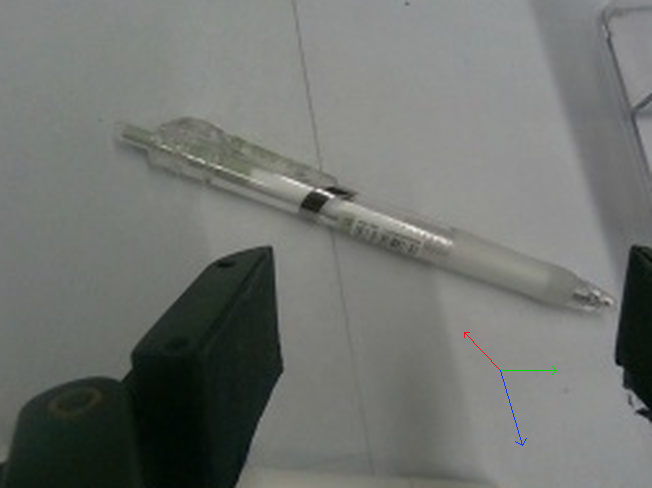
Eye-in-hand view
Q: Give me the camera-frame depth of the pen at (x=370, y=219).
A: 16.0 cm
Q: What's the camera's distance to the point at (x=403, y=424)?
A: 15.3 cm
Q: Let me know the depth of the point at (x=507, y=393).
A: 15.6 cm
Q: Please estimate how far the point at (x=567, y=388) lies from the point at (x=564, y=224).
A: 5.0 cm
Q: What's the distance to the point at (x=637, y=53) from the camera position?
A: 18.5 cm
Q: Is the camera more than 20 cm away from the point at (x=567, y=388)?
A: nope
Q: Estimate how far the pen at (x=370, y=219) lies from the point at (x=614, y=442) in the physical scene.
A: 9.7 cm
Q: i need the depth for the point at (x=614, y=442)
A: 15.5 cm
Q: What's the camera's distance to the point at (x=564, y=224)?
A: 17.0 cm
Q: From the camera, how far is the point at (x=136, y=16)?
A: 17.8 cm
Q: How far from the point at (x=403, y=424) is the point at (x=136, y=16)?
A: 14.3 cm
